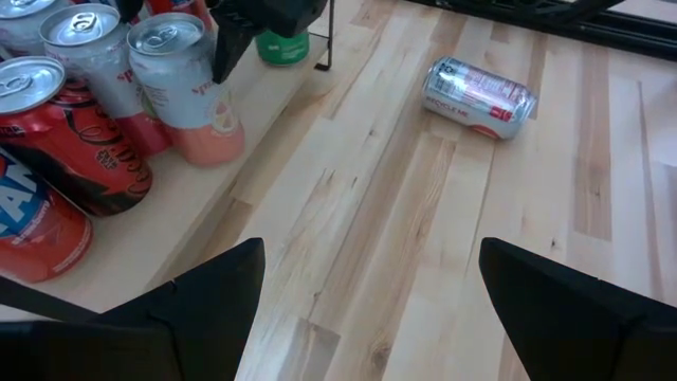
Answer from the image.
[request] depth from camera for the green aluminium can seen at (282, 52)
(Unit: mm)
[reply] 396 mm
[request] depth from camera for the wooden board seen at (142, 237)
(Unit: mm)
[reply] 287 mm
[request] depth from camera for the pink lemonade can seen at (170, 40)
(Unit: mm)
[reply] 243 mm
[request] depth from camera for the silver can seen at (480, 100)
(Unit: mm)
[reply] 389 mm
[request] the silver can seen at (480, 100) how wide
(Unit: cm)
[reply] 6 cm
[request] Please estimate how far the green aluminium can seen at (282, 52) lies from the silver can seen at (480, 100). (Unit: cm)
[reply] 23 cm
